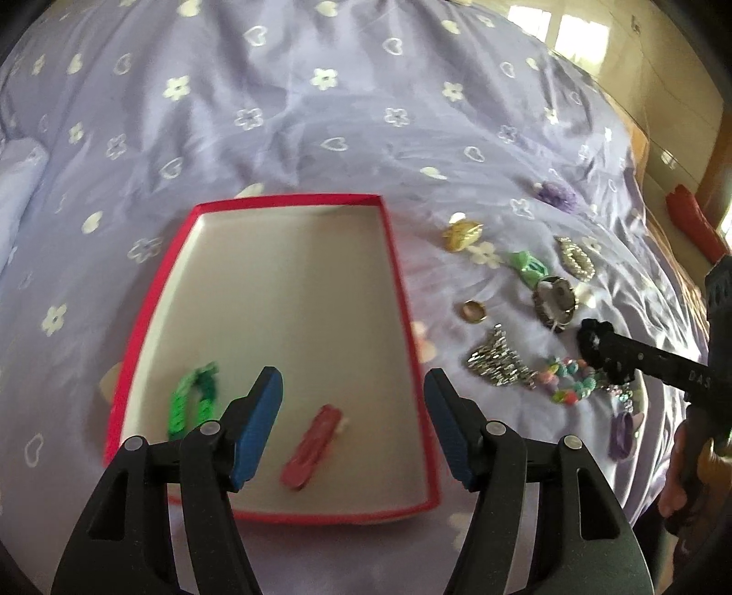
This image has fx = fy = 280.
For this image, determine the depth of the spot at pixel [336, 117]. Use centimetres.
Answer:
38.2 centimetres
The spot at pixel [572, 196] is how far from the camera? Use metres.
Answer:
0.355 metres
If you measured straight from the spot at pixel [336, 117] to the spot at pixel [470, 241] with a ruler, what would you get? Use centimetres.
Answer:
29.4 centimetres
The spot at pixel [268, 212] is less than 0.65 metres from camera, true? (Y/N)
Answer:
Y
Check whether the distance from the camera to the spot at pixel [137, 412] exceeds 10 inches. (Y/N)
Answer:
N
